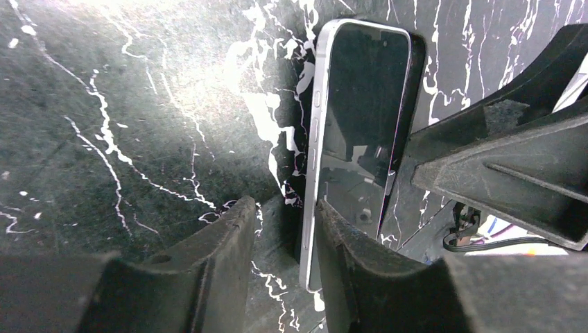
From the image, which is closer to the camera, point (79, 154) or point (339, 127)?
point (79, 154)

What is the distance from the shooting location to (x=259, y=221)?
163mm

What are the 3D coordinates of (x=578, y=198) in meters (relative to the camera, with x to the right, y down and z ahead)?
(0.133, 0.013, 0.135)

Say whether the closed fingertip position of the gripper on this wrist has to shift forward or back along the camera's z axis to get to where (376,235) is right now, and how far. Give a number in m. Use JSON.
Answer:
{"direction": "forward", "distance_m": 0.075}

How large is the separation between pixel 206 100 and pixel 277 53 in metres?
0.039

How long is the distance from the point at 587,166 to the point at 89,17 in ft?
0.692

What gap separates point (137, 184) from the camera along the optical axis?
118 mm

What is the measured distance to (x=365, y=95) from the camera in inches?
5.95

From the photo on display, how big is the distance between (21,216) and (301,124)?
119 mm

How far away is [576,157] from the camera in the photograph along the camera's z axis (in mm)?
138

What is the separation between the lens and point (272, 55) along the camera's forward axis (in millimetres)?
133

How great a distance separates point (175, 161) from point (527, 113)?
204 millimetres

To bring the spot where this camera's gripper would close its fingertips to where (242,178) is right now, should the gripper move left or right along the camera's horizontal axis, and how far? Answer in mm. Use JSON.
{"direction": "left", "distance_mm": 20}

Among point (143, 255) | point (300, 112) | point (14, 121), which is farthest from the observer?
point (300, 112)

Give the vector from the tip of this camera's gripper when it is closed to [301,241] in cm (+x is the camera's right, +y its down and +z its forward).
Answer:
(1.0, 2.3, 1.9)

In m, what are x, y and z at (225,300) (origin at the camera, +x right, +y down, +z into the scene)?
(-0.018, 0.037, 0.085)

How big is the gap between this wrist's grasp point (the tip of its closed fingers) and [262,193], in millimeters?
15

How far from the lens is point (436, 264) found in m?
0.037

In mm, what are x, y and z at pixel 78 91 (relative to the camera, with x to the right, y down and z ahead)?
(-68, -25, 96)

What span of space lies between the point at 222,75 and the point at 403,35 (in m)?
0.102

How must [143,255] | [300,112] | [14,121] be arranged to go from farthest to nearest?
1. [300,112]
2. [143,255]
3. [14,121]

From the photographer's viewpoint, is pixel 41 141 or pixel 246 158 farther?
pixel 246 158

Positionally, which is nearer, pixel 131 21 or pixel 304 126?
pixel 131 21

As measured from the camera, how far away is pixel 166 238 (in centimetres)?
13.3

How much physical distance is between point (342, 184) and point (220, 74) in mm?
87

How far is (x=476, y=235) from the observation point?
16.18 inches

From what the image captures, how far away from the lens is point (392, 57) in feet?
0.514
